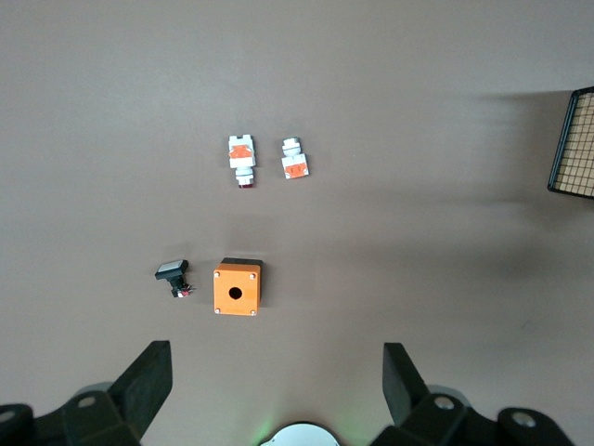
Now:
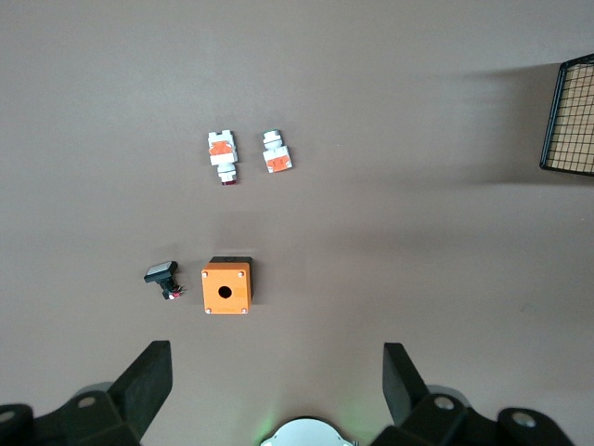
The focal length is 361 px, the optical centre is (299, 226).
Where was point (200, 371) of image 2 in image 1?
[202, 370]
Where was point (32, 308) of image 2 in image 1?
[39, 299]
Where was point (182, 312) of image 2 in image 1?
[190, 311]
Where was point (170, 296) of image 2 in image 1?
[179, 295]
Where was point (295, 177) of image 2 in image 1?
[311, 185]
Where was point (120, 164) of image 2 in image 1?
[139, 162]
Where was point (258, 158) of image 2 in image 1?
[276, 164]
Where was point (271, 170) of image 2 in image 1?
[288, 176]
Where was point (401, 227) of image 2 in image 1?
[410, 239]
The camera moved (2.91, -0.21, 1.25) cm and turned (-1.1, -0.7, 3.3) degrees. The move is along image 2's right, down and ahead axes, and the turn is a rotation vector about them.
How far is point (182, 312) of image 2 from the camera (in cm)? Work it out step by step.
Same point in image 1: (190, 311)
Lens distortion: small
Corrected for the turn = (190, 311) rotated by (1.1, 0.7, -3.3) degrees = (200, 309)
Parallax in x = 200 − 182 = 18 px
Pixels from centre = 200 − 299 = -99 px
Depth = (focal length × move right − pixels from centre × move ahead) ÷ parallax = (361 × 2.91 − (-99) × 1.25) ÷ 18 = (1050.51 − (-123.75)) ÷ 18 = 1174.26 ÷ 18 = 65.2 cm
